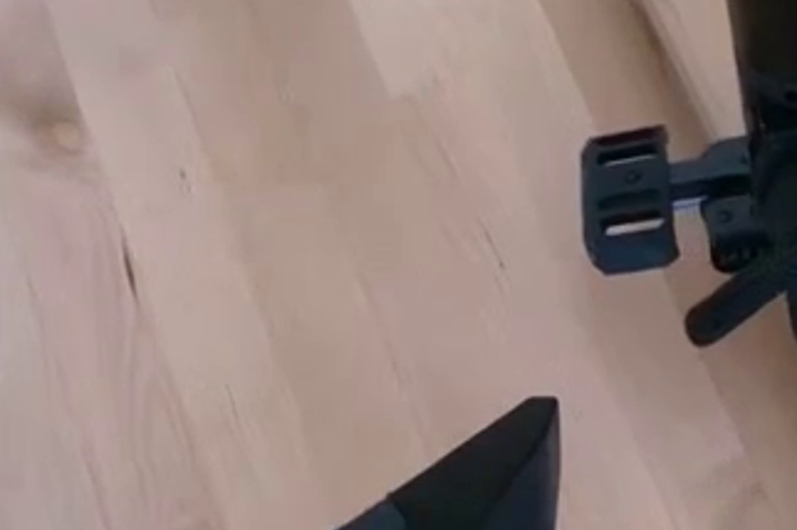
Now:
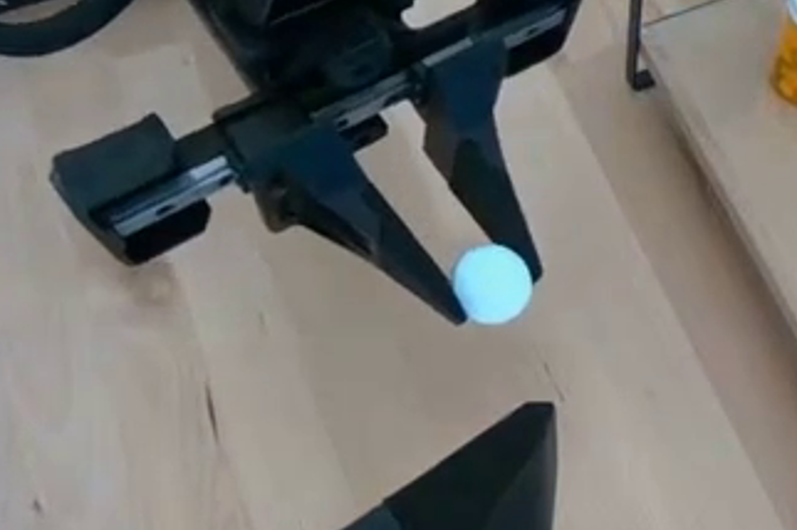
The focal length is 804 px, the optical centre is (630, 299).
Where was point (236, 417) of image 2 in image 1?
[156, 276]
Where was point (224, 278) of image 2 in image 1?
[139, 129]
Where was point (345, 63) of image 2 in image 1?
moved
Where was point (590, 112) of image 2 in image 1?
out of view
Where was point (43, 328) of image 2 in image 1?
out of view
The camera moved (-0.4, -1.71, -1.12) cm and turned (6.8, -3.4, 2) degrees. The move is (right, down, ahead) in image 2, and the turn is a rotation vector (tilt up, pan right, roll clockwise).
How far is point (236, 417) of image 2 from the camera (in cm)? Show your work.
Same point in image 1: (156, 276)
Lens distortion: small
Corrected for the turn = (156, 276) rotated by (-6.8, 3.4, -2) degrees = (217, 386)
Disparity in y = 386 - 417 = -31 px
Pixels from centre = 386 - 299 = 87 px
Depth = (focal length * move down - pixels from centre * move ahead) / disparity = (804 * (-1.71) - 87 * (-1.12)) / (-31) = (-1374.84 - (-97.44)) / (-31) = -1277.4 / (-31) = 41.2 cm
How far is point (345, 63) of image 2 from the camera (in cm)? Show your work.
Same point in image 1: it moved, so can't triangulate
Depth: about 25.3 cm
